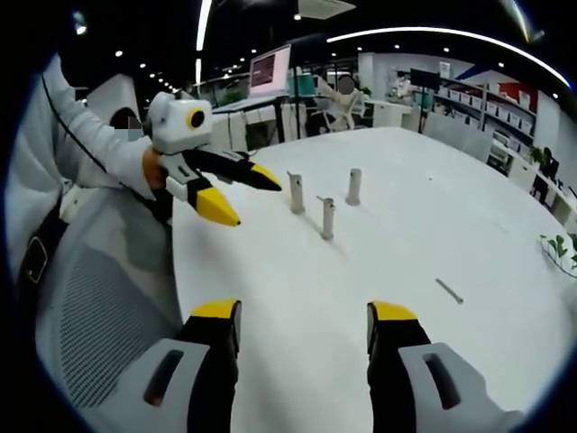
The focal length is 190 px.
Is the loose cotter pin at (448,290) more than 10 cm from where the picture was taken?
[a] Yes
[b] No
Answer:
[a] Yes
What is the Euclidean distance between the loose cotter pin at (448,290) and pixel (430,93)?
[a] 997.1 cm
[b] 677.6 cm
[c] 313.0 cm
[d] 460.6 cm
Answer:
[d] 460.6 cm
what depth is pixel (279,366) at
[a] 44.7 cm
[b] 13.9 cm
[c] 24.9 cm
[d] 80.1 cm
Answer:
[b] 13.9 cm
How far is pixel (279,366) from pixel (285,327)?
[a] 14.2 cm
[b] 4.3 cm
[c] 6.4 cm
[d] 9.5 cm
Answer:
[b] 4.3 cm
